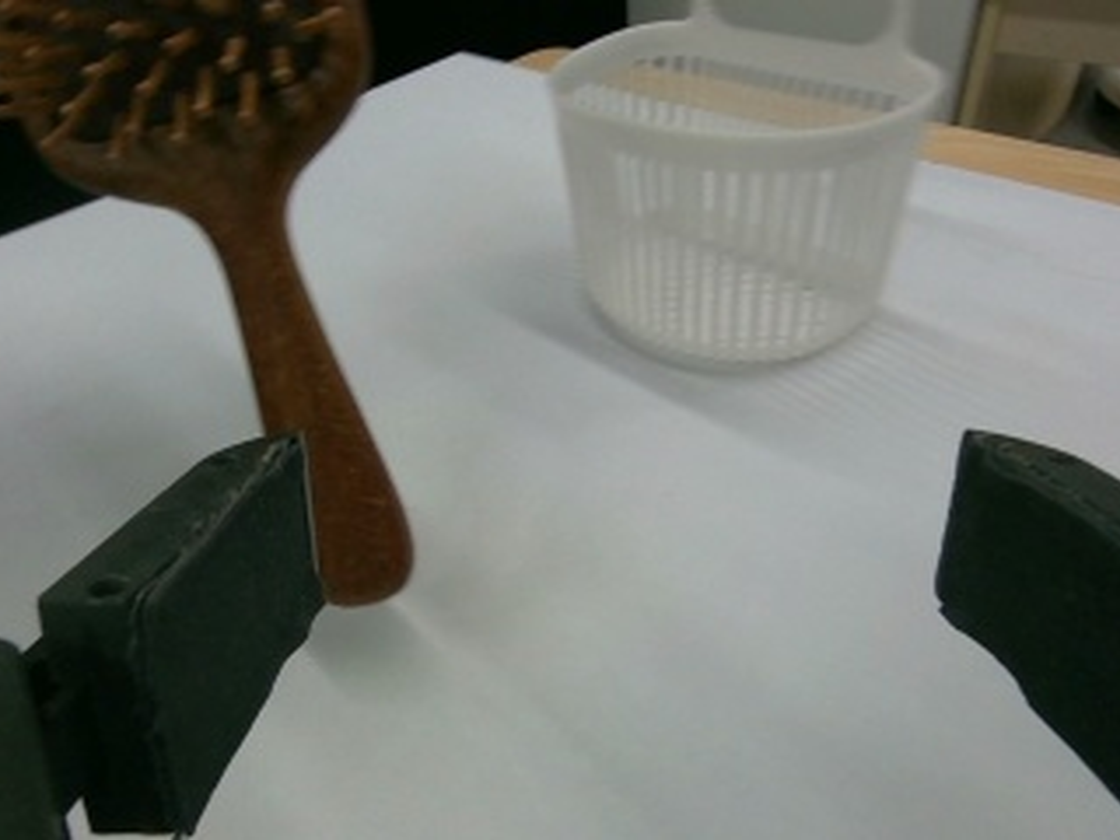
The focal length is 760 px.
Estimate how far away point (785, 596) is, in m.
0.22
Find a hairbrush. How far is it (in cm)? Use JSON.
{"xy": [176, 96], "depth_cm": 15.2}
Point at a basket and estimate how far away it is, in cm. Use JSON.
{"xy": [705, 173], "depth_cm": 24.1}
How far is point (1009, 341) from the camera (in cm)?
28.8
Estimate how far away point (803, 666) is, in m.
0.20
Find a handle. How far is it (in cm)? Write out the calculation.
Position in the image: (306, 397)
Edge pixels: (238, 204), (381, 599)
Size in the image = sqrt((381 - 238)^2 + (599 - 204)^2) = 420 px
Actual size: about 10.1 cm
Distance from the camera = focal length * actual size / size in the image = 760 * 10.1 / 420 = 18.3 cm
